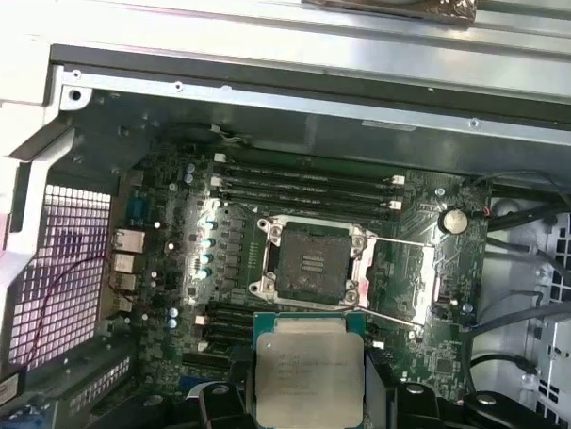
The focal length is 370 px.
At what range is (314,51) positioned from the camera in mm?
343

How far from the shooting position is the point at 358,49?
0.343 metres

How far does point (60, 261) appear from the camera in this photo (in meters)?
0.238

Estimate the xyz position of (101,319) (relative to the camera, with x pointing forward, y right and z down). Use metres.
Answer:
(0.295, -0.147, 0.083)

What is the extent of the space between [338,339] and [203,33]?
31.2 cm

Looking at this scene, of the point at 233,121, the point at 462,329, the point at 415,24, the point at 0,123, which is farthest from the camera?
the point at 415,24

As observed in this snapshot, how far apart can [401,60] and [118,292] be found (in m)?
0.324

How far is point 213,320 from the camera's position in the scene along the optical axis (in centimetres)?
31.6

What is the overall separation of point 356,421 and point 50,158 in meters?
0.191

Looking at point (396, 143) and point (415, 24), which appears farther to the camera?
point (415, 24)

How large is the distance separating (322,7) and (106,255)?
290mm

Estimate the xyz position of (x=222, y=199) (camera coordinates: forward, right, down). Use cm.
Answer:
(32.1, -5.4, -1.3)

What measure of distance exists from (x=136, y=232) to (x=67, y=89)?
5.59 inches

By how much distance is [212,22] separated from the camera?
1.139ft

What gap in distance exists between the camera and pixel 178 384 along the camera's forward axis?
319mm

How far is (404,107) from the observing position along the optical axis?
172 mm

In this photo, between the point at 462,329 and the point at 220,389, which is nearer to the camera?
the point at 220,389

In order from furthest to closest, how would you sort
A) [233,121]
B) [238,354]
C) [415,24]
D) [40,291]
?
[415,24], [233,121], [40,291], [238,354]

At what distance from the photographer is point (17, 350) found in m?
0.207

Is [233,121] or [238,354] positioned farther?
[233,121]

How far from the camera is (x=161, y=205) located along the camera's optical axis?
32.8 centimetres

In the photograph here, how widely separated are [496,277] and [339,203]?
0.156 m

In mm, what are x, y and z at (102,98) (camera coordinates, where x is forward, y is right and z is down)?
(191, -94, -59)
